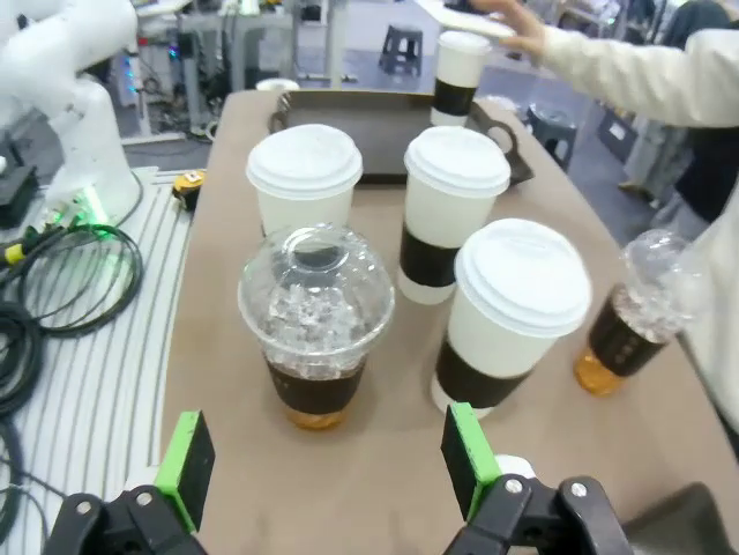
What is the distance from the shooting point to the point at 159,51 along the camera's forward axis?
2289 mm

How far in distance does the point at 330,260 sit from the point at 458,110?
56.8 centimetres

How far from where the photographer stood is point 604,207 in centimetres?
224.9

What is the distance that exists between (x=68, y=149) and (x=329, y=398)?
24.67 inches

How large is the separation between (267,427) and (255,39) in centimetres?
251.6

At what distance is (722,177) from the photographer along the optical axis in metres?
1.42

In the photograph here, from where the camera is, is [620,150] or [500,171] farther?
[620,150]

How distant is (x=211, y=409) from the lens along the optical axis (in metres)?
0.33

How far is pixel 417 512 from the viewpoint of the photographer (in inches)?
11.48

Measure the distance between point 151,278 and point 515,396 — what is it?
0.55 meters

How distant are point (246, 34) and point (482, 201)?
2.32 m

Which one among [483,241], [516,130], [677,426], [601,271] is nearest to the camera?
[483,241]

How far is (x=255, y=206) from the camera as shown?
1.696 ft

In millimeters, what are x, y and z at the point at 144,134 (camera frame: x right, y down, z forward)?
(-1361, -924, 2156)

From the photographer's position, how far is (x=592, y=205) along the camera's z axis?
88.46 inches

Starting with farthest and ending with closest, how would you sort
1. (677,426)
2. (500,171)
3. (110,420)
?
1. (110,420)
2. (677,426)
3. (500,171)

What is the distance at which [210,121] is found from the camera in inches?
88.34

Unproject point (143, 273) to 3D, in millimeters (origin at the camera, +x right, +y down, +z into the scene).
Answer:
(-364, -23, 606)

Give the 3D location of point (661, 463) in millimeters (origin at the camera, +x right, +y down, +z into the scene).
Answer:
(295, 177, 324)

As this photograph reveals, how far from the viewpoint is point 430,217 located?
1.136 ft

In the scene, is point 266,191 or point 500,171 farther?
point 500,171

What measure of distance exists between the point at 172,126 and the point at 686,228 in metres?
3.03

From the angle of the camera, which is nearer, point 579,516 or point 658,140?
point 579,516
